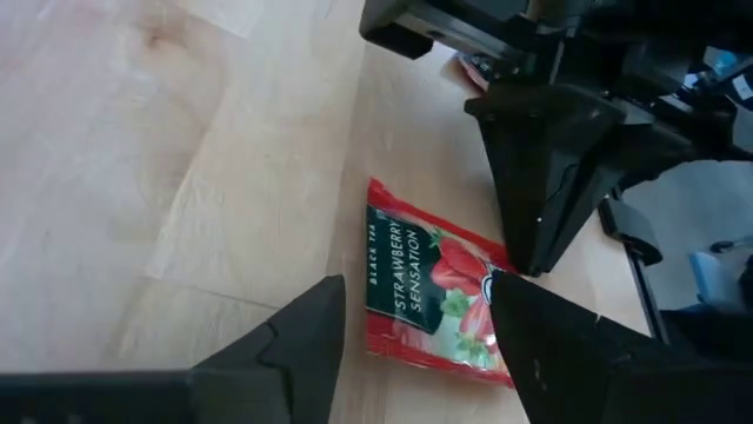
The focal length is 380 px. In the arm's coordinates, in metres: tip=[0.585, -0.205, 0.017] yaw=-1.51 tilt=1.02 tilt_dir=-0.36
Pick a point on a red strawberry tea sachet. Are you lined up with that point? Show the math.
Red strawberry tea sachet: at (425, 277)
Going straight down, the gripper lands at: (406, 287)
Gap right in the picture ~ 0.007 m
Gap up in the picture ~ 0.005 m
Picture right, in the arm's axes = (cos(yaw), sin(yaw)) = (cos(-1.51), sin(-1.51)) = (0.061, -0.998)
Picture up, in the arm's axes = (-sin(yaw), cos(yaw)) = (0.998, 0.061)
Move = gap right * picture right + gap up * picture up = 0.007 * (0.061, -0.998) + 0.005 * (0.998, 0.061) = (0.005, -0.007) m
Target = tip + move = (0.585, -0.205) + (0.005, -0.007) = (0.590, -0.212) m
Length of the move = sqrt(0.005**2 + (-0.007)**2) = 0.009 m
Lined up (within 0.02 m)? 0.009 < 0.02, so yes
